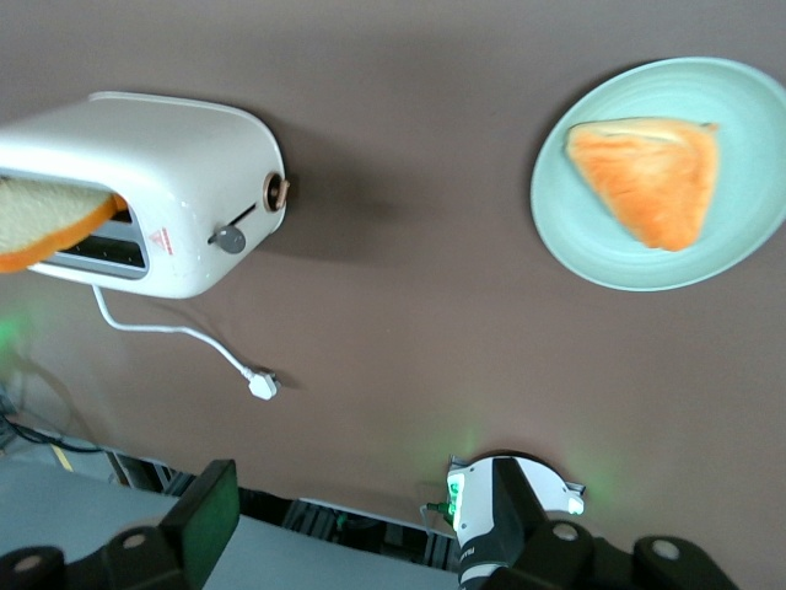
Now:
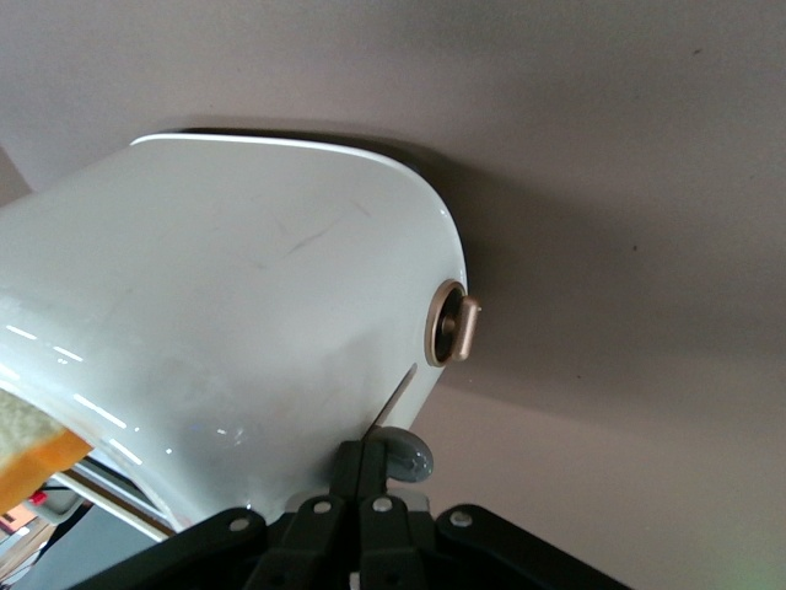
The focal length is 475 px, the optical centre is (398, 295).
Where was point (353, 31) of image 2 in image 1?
[230, 53]
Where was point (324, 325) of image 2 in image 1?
[217, 165]
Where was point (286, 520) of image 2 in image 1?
on the gripper
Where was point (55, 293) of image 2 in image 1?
[105, 138]
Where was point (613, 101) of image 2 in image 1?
[337, 95]
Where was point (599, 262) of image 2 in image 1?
[342, 168]
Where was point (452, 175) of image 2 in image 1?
[276, 125]
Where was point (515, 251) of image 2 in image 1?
[307, 164]
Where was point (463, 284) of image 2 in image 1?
[282, 175]
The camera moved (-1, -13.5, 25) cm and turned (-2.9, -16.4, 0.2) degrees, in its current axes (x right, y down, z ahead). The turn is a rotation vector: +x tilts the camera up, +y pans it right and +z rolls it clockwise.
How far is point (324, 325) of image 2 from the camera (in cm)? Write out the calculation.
Match in image 1: (217, 165)
Lens distortion: small
With the camera's turn undone = (217, 165) rotated by (2.9, 16.4, -0.2) degrees = (359, 148)
Disparity in y = 148 - 325 = -177 px
Pixels from centre = 148 - 295 = -147 px
Depth = (focal length * move down - pixels from centre * move ahead) / disparity = (475 * (-13.5) - (-147) * 25) / (-177) = (-6412.5 - (-3675)) / (-177) = -2737.5 / (-177) = 15.5 cm
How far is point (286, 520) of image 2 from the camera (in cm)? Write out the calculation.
Match in image 1: it moves with the camera, so can't triangulate
Estimated depth ≈ 10.9 cm
